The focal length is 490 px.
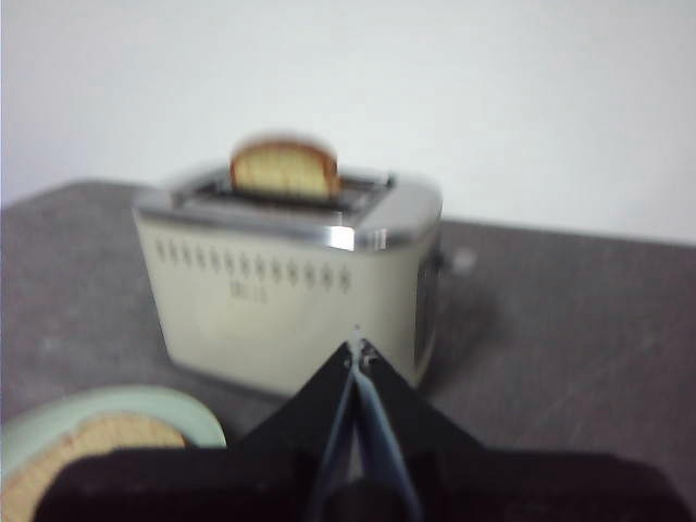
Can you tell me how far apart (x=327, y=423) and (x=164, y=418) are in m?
0.369

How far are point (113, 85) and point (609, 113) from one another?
0.824 meters

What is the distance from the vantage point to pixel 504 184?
74.3cm

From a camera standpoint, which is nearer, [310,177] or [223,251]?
[223,251]

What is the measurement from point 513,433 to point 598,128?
45.9cm

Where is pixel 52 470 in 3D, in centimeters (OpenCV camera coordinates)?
(-22.1, 15.4, 35.7)

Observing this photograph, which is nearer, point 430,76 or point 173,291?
point 173,291

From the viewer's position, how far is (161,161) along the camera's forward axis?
941 mm

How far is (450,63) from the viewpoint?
27.15 inches

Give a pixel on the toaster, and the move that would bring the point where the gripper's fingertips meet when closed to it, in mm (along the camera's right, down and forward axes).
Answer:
[282, 305], offset (-56, 9, 237)

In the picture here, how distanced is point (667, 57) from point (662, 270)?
0.870 ft

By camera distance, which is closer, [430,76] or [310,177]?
[310,177]

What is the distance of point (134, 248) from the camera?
2.389 feet

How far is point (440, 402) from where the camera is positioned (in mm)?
433

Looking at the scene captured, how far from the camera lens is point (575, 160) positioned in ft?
2.279

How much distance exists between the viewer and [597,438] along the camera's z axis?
0.395 meters

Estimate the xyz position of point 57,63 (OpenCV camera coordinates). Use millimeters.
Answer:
(-556, -364, 913)

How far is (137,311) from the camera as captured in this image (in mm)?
578
